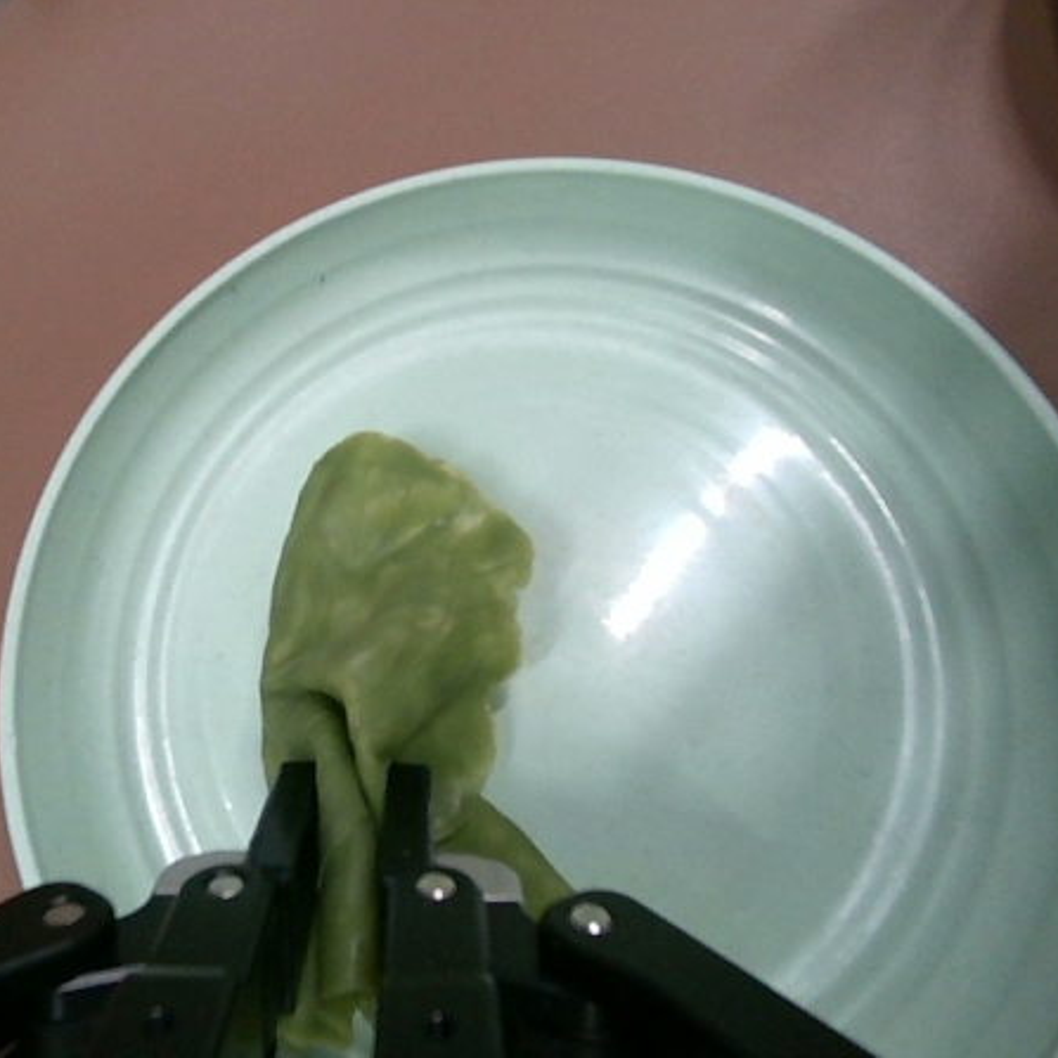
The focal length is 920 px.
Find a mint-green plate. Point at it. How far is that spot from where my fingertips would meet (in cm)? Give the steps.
Where the fingertips would meet: pixel (352, 847), depth ≈ 16.4 cm
Mint-green plate: pixel (831, 708), depth ≈ 17.0 cm
Ahead = object depth − fingertip depth = 17.0 − 16.4 = 0.6 cm
Right of the fingertips ≈ 8.9 cm
Down from the fingertips ≈ -2.3 cm
Distance = √(ahead² + right² + down²) = √(0.6² + 8.9² + (-2.3)²) = 9.2 cm
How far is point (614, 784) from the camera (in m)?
0.169
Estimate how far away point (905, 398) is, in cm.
17.9
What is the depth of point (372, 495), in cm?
16.8
